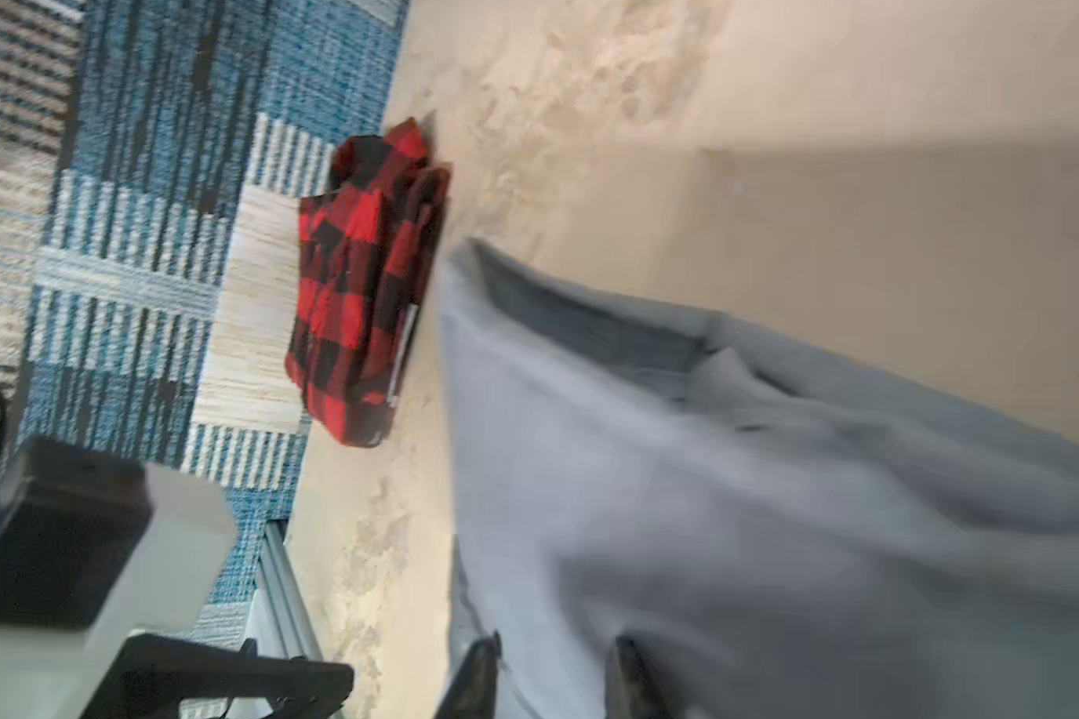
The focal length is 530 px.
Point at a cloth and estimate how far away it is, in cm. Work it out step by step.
Position in the image: (368, 228)
Opposite edges: (320, 423), (390, 130)
Span in pixels = sqrt((390 - 320)**2 + (423 - 130)**2) = 301 px
True span ~ 22.3 cm
Distance from the camera = focal length * true span / span in pixels = 530 * 22.3 / 301 = 39.3 cm
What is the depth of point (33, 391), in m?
0.506
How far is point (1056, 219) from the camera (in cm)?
12.4
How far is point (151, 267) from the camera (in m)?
0.534
